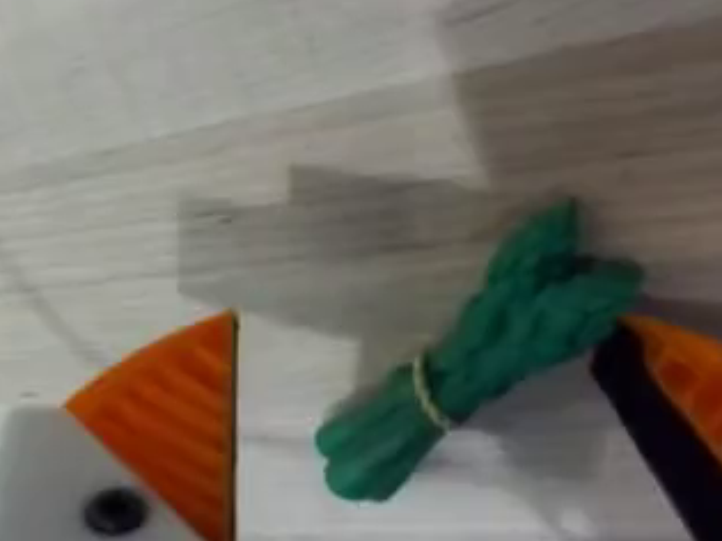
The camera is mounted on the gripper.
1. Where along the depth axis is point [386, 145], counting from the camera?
Depth: 21 cm.
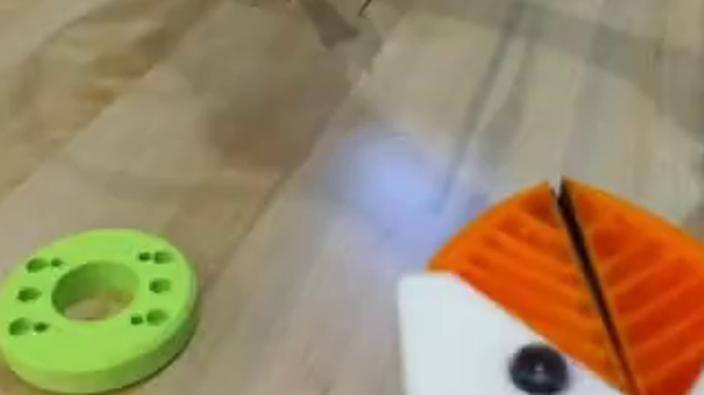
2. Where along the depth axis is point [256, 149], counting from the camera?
Depth: 49 cm.
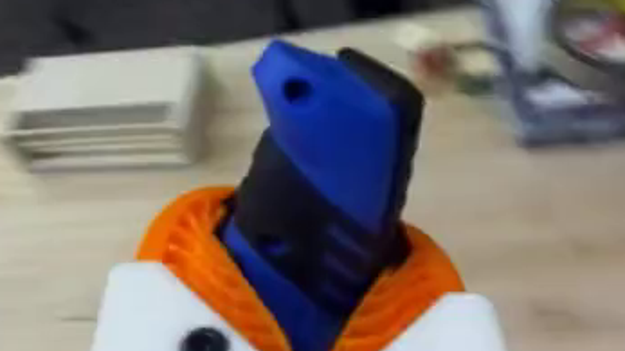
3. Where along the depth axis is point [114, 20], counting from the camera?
Depth: 231 cm.
